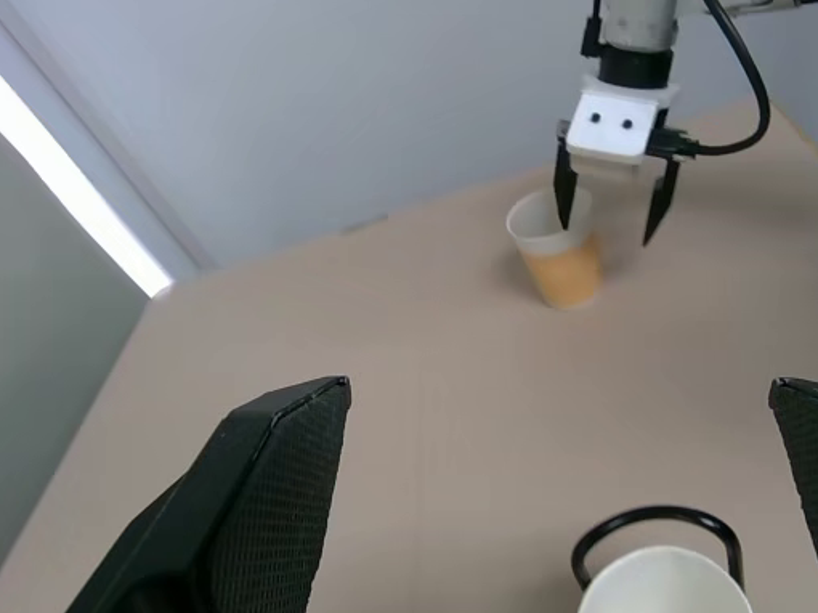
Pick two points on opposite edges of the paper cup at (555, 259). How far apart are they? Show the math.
Real size ≈ 9.7 cm
Endpoints: (545, 190), (563, 309)
Size in the image = sqrt((563 - 545)^2 + (309 - 190)^2) = 120 px
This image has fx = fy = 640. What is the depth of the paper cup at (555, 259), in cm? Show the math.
Depth = focal length * real size / size in the image = 640 * 9.7 / 120 = 51.7 cm
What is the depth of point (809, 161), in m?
0.538
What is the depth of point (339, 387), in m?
0.099
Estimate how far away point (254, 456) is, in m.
0.069
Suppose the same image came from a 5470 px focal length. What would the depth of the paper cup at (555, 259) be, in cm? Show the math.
Depth = focal length * real size / size in the image = 5470 * 9.7 / 120 = 442.2 cm
